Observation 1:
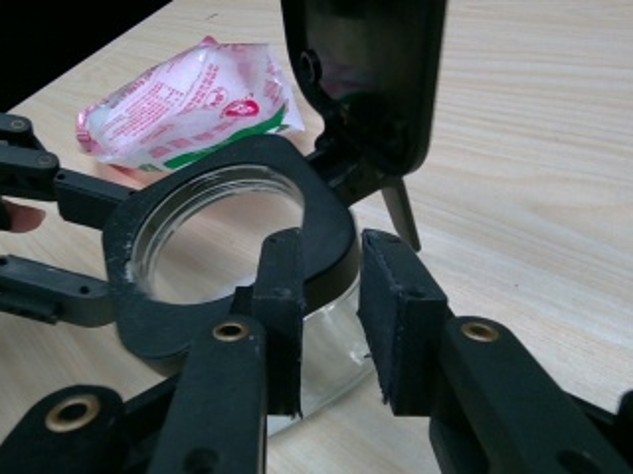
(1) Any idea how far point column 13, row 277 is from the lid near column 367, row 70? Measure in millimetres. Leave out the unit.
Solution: 125
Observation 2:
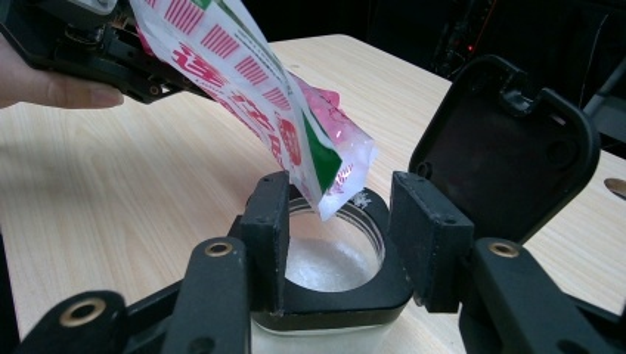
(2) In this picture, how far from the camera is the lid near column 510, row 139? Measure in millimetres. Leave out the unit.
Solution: 114
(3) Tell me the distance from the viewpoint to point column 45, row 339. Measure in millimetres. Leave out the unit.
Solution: 50
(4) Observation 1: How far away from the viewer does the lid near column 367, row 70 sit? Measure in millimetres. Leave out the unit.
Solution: 99
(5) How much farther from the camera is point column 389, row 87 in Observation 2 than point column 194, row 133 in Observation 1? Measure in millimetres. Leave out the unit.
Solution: 259
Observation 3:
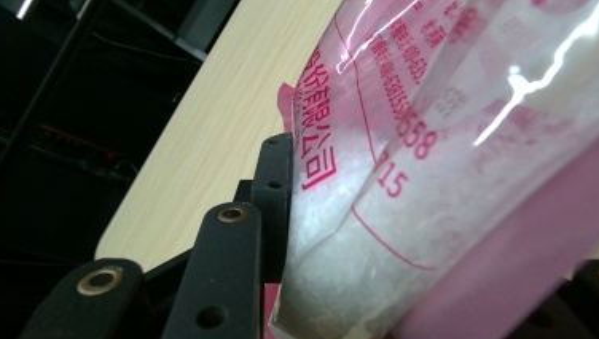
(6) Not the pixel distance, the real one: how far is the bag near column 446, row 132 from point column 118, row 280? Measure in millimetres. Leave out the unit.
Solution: 61
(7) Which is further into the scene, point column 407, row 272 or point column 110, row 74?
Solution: point column 110, row 74
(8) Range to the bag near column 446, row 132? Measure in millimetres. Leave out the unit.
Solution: 55
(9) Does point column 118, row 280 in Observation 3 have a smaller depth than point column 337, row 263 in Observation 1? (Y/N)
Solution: Y
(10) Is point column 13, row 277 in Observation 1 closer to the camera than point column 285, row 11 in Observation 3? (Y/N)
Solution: Y
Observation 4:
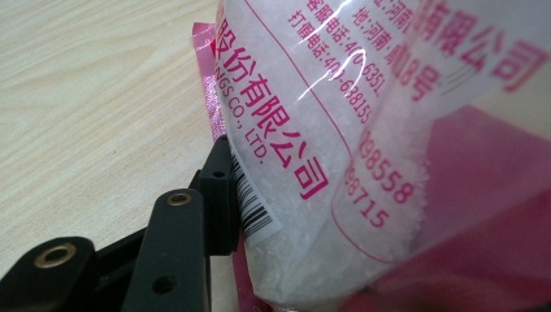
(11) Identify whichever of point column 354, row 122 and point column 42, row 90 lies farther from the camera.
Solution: point column 42, row 90
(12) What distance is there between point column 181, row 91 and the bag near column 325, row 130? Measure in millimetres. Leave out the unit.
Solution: 89
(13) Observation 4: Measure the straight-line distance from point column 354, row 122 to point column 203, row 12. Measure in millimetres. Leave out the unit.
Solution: 136
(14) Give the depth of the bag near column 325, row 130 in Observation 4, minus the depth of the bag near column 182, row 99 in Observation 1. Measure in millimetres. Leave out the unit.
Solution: -218
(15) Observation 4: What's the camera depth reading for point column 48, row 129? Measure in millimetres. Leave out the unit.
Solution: 125
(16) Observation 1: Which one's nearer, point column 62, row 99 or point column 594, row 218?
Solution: point column 594, row 218
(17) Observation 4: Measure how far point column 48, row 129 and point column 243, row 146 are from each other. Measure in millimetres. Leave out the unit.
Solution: 102
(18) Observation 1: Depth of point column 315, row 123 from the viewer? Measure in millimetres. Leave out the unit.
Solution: 295
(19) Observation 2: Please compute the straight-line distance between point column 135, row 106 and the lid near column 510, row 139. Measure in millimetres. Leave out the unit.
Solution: 383
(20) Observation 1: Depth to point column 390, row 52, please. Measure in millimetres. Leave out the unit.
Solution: 89
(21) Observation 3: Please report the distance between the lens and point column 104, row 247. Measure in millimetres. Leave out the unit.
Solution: 486
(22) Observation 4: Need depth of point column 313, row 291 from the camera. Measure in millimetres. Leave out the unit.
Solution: 67
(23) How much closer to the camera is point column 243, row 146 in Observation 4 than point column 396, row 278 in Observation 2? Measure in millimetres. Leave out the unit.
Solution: 53
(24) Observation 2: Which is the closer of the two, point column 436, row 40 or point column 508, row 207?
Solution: point column 508, row 207
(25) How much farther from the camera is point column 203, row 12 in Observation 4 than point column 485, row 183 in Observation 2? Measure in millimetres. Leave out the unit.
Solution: 41
